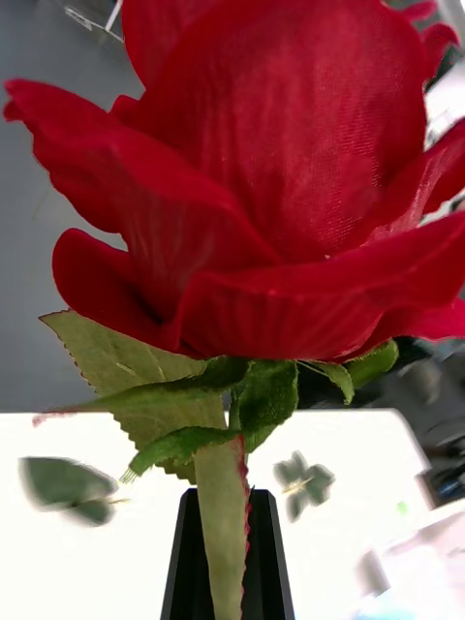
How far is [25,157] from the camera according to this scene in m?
1.759

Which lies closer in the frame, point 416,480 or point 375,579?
point 375,579

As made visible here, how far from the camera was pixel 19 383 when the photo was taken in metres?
1.174

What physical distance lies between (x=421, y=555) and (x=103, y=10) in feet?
13.852

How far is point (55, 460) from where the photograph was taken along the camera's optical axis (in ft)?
1.260

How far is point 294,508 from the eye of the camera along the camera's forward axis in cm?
57.7

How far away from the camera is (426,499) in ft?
2.817

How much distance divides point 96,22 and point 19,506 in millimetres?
3983

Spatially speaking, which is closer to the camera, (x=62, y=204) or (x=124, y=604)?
(x=124, y=604)

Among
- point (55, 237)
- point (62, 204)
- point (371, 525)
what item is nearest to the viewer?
point (371, 525)

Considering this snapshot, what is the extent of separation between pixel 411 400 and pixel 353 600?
3042 mm

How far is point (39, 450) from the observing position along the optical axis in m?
0.391

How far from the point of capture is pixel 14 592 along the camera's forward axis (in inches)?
12.44

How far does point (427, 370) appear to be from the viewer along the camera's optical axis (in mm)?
3620

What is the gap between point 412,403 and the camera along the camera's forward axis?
3230 millimetres

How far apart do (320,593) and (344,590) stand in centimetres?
5.7

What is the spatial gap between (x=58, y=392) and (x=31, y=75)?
1.919m

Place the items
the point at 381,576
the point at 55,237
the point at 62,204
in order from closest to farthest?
the point at 381,576
the point at 55,237
the point at 62,204

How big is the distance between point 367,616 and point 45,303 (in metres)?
1.298

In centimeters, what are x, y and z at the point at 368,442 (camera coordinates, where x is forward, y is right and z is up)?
(84.0, 30.7, -29.4)

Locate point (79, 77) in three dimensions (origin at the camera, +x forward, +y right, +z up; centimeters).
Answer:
(250.4, -100.2, 155.6)

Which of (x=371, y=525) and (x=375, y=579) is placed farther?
(x=371, y=525)

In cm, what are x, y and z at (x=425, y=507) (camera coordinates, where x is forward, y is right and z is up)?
(83.3, 43.3, -43.7)
